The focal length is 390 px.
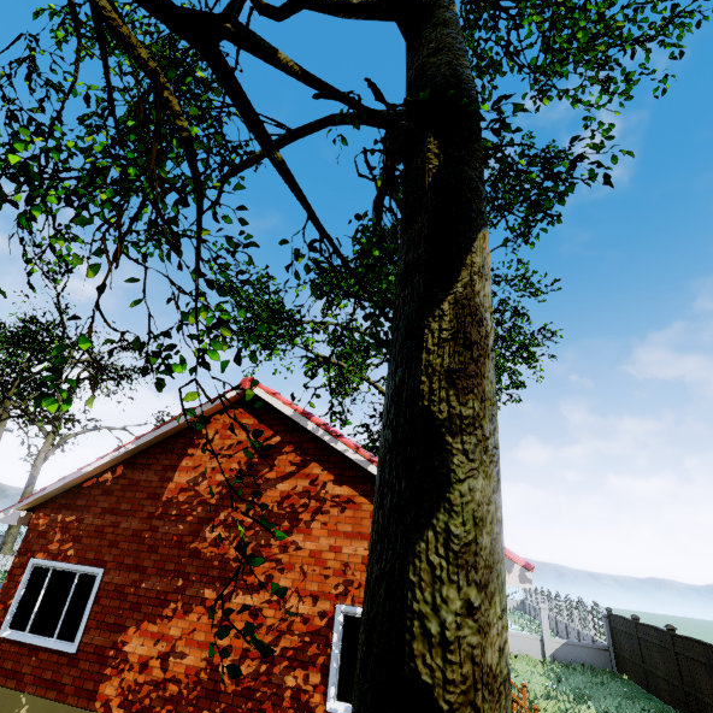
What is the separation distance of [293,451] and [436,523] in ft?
20.8

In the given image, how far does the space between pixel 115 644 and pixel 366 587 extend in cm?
769

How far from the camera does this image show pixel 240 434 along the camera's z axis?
8644mm

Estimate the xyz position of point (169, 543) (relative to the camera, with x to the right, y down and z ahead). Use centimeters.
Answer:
(-383, 384, 785)

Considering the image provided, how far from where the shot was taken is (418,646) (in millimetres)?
1963

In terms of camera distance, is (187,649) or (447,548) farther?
(187,649)

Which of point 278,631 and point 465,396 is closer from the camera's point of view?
point 465,396

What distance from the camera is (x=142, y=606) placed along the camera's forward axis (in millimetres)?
7402

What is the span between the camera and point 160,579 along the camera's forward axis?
7.56 meters

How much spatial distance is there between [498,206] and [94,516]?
10.0 metres

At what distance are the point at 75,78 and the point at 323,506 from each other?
7799 millimetres

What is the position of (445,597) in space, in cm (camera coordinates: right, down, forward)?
(46, 125, 203)

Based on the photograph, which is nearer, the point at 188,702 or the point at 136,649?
the point at 188,702

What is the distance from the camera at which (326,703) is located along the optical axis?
610 cm

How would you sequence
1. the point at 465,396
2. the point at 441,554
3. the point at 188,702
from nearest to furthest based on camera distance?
the point at 441,554
the point at 465,396
the point at 188,702

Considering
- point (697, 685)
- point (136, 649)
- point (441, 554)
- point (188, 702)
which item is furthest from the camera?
point (697, 685)

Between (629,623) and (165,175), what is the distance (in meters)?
23.8

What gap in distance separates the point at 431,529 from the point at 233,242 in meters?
2.92

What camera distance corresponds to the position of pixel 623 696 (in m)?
14.8

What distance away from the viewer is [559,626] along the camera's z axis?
2911cm

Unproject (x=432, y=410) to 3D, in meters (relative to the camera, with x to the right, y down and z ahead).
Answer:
(0.48, 0.34, 2.45)

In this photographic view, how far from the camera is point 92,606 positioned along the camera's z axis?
25.0ft

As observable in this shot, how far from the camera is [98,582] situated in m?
7.78
